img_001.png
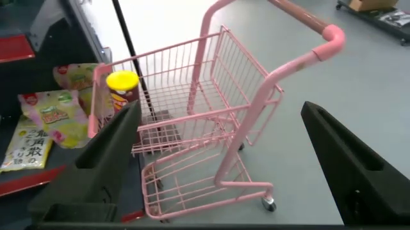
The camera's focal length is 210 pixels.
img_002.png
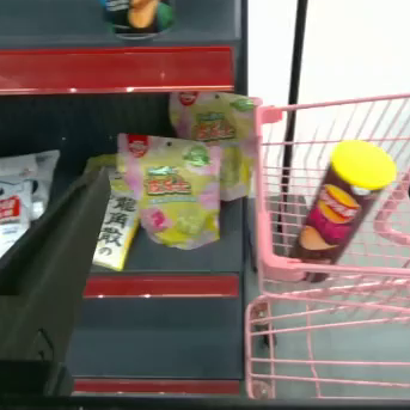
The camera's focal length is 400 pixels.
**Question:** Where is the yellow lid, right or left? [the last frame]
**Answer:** right

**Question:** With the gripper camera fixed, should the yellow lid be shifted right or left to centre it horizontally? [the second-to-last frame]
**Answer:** right

